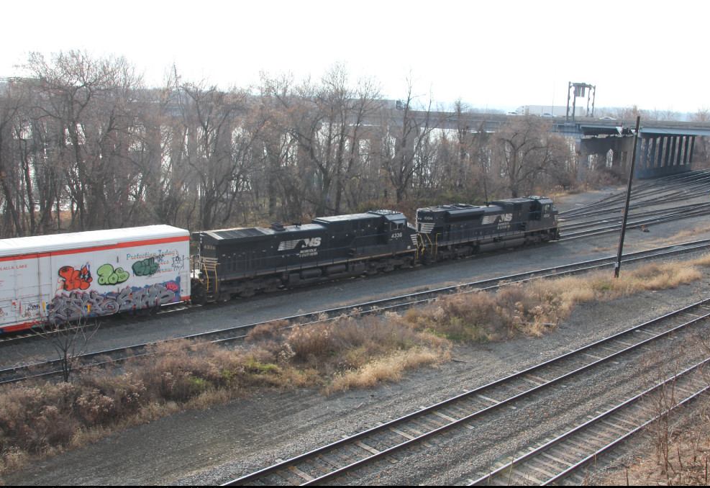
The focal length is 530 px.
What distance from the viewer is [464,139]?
53.9 metres

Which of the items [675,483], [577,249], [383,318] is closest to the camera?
[675,483]

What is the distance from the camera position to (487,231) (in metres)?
32.1

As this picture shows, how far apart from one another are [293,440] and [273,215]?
35155mm

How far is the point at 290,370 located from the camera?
14586 mm

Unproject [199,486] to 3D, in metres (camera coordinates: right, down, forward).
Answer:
(-2.62, 4.09, 8.84)

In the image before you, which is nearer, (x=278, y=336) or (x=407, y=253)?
(x=278, y=336)

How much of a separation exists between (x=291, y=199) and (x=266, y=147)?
6.40m

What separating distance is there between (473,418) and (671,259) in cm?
2467

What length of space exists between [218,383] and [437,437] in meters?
5.77

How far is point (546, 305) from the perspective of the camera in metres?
20.8

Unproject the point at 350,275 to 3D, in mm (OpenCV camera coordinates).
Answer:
(-212, 1532, 25726)

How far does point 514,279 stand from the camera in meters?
26.1

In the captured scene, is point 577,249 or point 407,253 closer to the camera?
point 407,253

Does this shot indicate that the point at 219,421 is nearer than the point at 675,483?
No

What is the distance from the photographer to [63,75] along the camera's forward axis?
3153cm

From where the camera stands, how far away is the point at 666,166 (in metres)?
73.1

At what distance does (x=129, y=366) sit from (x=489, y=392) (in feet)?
30.9

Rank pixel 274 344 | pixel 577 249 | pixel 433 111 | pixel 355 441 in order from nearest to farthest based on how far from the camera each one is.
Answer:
pixel 355 441 → pixel 274 344 → pixel 577 249 → pixel 433 111

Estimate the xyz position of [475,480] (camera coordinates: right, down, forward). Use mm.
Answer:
(2169, 4243, 9404)

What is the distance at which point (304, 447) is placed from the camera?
1053 cm

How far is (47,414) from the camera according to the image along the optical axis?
1105cm

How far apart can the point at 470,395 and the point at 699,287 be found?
17713 millimetres
